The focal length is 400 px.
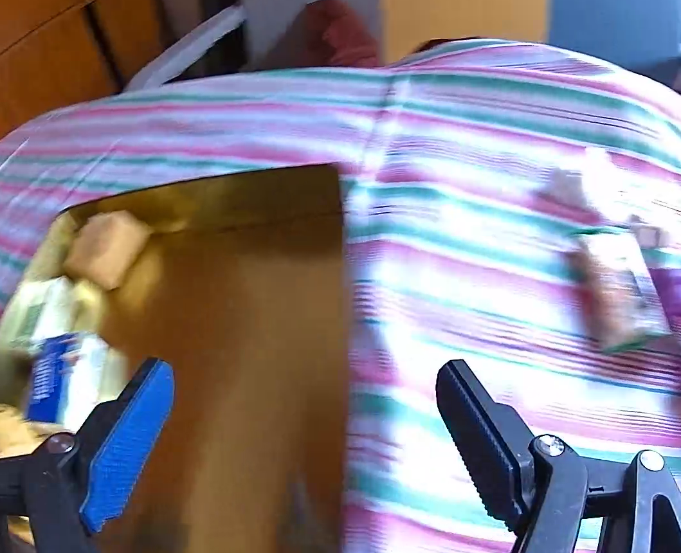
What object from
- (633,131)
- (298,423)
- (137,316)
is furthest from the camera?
(633,131)

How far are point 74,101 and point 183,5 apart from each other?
56.8 centimetres

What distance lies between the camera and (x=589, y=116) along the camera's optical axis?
1.113ft

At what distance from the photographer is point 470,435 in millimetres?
91

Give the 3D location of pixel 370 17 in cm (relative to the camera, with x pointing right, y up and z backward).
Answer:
(8.3, 60.4, -78.4)

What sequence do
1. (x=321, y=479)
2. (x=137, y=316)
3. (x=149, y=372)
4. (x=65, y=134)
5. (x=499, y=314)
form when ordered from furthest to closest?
(x=65, y=134) > (x=137, y=316) > (x=499, y=314) > (x=321, y=479) > (x=149, y=372)

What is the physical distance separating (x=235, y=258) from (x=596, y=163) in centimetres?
31.9

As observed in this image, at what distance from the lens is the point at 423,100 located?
0.401m

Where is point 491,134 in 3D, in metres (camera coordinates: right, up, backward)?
(0.157, 0.142, -0.365)

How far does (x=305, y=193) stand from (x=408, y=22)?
0.723 metres

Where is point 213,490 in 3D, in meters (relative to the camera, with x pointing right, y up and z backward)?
(-0.072, -0.129, -0.202)

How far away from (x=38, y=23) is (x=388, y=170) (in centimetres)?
110.5

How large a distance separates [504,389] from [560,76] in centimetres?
34.7

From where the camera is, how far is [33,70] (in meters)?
0.729

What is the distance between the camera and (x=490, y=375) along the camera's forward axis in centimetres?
22.9

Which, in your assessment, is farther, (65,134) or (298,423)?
(65,134)

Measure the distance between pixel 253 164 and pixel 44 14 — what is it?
1007 mm

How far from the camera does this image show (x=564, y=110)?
0.351m

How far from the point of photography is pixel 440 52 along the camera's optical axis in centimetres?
45.1

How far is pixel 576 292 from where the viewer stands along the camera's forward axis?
25.6 cm

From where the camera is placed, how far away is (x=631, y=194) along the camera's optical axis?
30.6cm

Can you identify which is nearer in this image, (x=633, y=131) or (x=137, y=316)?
(x=137, y=316)

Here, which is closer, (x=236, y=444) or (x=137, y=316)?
(x=236, y=444)
